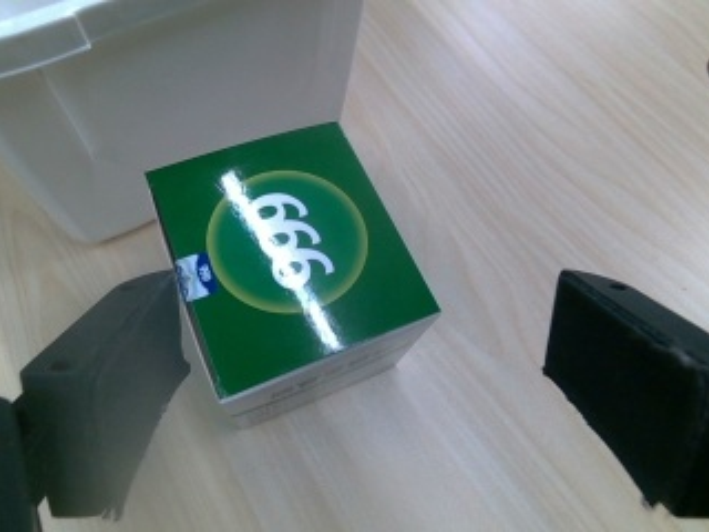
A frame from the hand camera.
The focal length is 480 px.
How much farther into the scene does point column 543, row 147 lie than point column 83, row 408? In millimetres, please.

around 221 millimetres

What depth would a depth sensor at the camera report for point column 444, row 433? In millimetres, please.

around 210 millimetres

What's the range from the camera to point column 681, row 176? In millimetres, please.

around 285 millimetres

